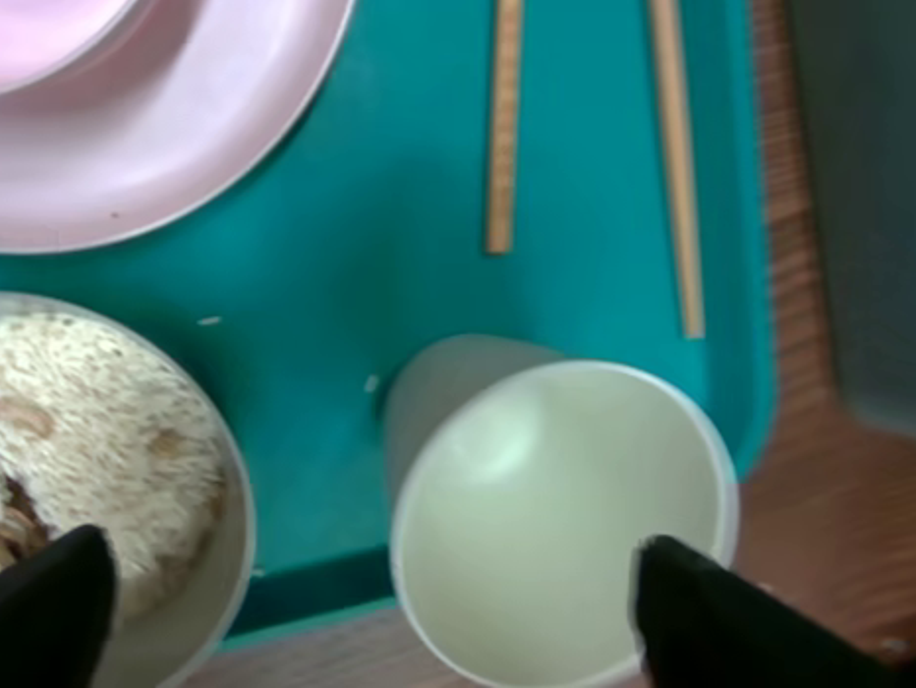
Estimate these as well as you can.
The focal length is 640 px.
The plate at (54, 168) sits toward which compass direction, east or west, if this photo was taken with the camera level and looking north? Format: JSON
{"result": "west"}
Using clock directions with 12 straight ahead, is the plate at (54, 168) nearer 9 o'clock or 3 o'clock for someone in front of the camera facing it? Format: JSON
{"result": "3 o'clock"}
